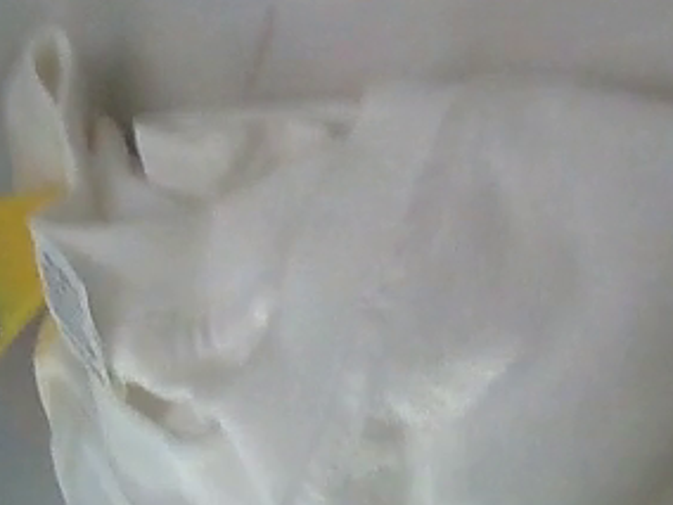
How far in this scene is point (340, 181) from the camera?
0.509ft

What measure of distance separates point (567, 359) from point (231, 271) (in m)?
0.08

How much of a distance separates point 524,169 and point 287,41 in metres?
0.09

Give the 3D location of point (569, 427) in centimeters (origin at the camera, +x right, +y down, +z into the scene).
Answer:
(2.9, 2.2, 11.3)

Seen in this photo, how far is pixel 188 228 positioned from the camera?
18.8cm

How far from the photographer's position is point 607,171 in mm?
118

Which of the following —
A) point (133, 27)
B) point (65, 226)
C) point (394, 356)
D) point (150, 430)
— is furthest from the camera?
point (133, 27)

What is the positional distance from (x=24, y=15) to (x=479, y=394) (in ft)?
0.74

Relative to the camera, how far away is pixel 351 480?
14.1 cm

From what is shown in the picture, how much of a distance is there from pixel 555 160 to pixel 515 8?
40 millimetres

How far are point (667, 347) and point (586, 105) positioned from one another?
0.04 m

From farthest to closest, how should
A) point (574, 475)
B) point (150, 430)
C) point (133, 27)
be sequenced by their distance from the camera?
1. point (133, 27)
2. point (150, 430)
3. point (574, 475)

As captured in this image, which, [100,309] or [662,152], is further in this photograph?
[100,309]

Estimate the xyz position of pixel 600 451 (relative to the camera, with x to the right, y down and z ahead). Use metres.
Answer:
(0.033, 0.025, 0.111)

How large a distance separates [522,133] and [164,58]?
0.436 ft

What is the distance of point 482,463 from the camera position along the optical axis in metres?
0.12

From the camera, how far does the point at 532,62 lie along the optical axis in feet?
0.49

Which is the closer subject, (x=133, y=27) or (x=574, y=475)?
(x=574, y=475)

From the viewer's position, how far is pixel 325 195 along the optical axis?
0.16 meters

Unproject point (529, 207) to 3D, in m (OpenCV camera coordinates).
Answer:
(0.026, -0.006, 0.124)

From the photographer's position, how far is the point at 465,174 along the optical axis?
13.2 cm

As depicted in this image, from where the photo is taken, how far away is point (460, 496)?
12.4 centimetres
